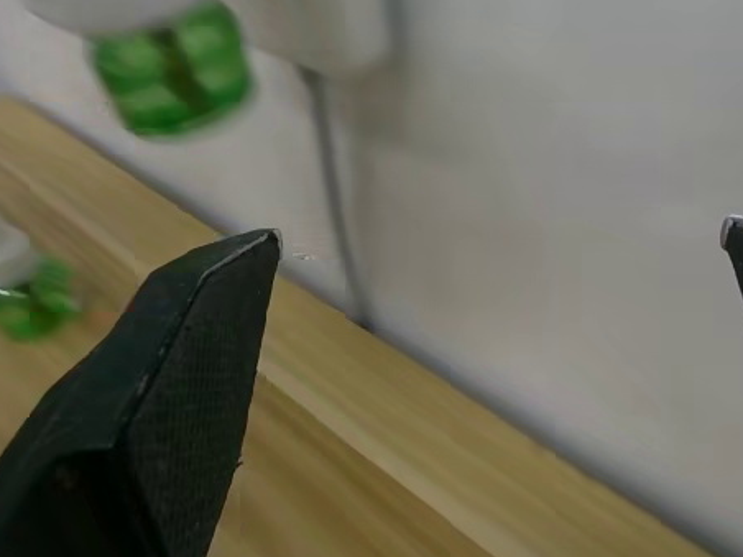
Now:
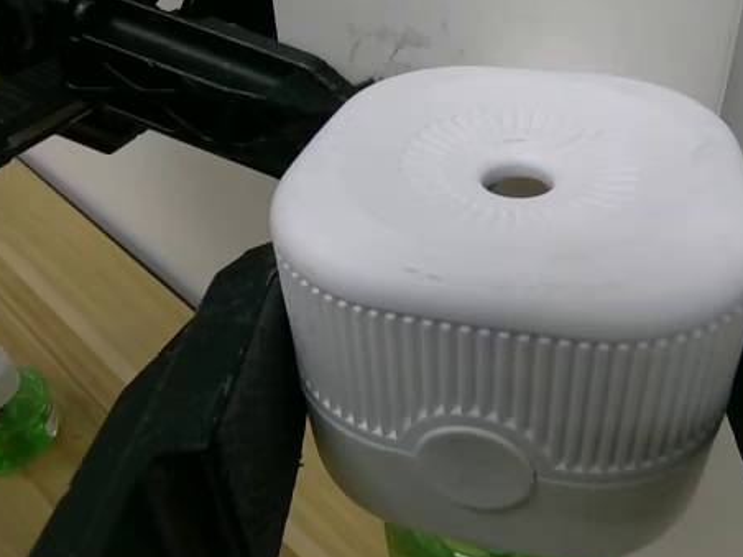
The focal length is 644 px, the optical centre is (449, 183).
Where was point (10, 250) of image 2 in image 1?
[49, 186]
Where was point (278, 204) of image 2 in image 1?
moved
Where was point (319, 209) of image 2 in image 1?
moved
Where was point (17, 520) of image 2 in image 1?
[46, 373]
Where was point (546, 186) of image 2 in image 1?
out of view
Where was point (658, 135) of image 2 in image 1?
out of view
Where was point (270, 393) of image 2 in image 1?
on the gripper
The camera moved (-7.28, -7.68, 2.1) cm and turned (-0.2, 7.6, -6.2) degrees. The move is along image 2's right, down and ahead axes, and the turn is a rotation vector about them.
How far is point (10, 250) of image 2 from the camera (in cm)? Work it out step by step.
Match in image 1: (49, 186)
Lens distortion: small
With the camera's turn undone = (49, 186) rotated by (0.2, -7.6, 6.2) degrees = (-78, 131)
Parallax in y = 131 - 250 = -119 px
Pixels from centre = 131 - 183 = -52 px
Depth = (focal length * move down - pixels from centre * move ahead) / parallax = (644 * (-7.68) - (-52) * 2.1) / (-119) = (-4945.92 - (-109.2)) / (-119) = -4836.72 / (-119) = 40.6 cm
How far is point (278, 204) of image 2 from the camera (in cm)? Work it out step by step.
Match in image 1: it moved, so can't triangulate
Depth by eye: about 7.3 cm
